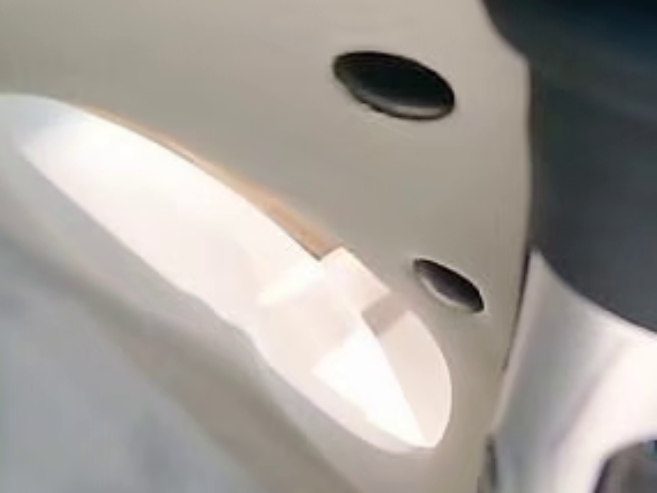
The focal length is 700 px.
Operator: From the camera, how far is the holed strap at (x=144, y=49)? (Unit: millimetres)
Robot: 91 millimetres
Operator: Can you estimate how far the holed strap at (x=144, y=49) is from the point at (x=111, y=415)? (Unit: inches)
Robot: 3.9 inches
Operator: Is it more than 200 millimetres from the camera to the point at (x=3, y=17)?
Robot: no
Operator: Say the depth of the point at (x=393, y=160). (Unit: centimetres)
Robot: 9.0 centimetres
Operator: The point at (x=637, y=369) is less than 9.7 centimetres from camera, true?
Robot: yes
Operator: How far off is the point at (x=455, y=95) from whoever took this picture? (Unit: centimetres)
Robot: 7.5 centimetres
